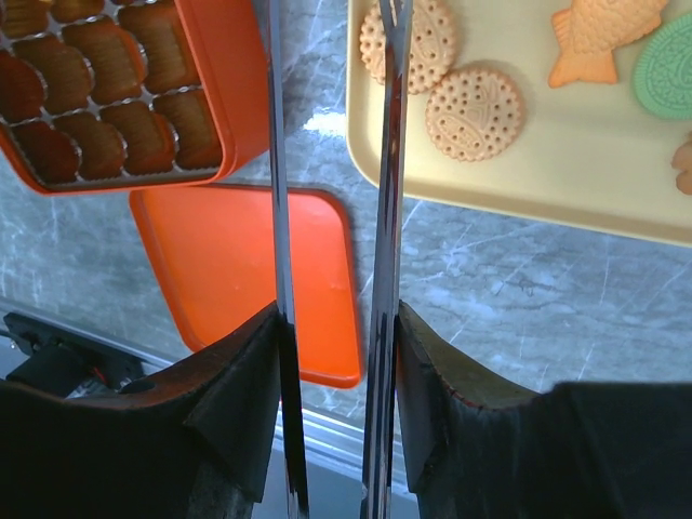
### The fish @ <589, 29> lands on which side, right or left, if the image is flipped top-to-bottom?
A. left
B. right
B. right

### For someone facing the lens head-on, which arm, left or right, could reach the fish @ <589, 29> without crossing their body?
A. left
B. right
A. left

